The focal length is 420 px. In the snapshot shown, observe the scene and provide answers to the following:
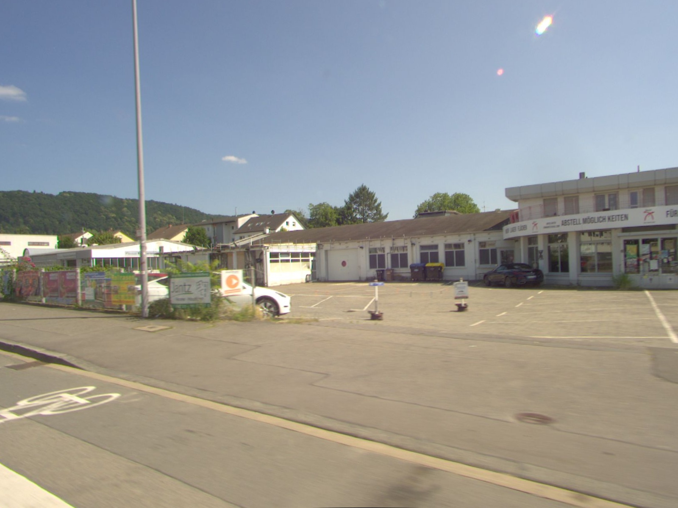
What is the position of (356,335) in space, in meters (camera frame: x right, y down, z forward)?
(0.35, 1.55, 8.20)

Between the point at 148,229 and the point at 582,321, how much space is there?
461 inches

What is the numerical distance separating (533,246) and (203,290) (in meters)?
22.3

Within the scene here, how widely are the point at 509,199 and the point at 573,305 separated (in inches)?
687

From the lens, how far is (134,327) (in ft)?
30.6

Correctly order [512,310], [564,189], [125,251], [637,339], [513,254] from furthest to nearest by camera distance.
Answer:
[125,251] > [513,254] > [564,189] > [512,310] > [637,339]

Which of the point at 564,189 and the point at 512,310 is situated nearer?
the point at 512,310

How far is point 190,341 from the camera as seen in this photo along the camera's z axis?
25.8 feet

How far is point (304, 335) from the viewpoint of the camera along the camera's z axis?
8142 mm

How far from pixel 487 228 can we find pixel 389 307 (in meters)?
19.2

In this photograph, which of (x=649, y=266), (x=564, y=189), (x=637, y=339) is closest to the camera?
(x=637, y=339)

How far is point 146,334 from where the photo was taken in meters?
8.52

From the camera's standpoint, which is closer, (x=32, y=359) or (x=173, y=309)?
(x=32, y=359)

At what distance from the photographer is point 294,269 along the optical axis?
3868 cm

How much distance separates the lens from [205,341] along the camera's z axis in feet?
25.4

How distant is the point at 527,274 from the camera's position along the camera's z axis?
73.3ft

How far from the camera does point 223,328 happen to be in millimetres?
8976

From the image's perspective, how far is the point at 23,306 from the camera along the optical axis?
13950 millimetres

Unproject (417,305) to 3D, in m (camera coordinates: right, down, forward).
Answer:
(3.38, 2.13, 17.59)

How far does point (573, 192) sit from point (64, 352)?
98.7 feet

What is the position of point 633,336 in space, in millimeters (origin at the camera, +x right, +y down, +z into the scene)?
(6352, 1706, 8585)

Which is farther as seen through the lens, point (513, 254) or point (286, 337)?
point (513, 254)

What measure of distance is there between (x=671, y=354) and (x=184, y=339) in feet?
27.7
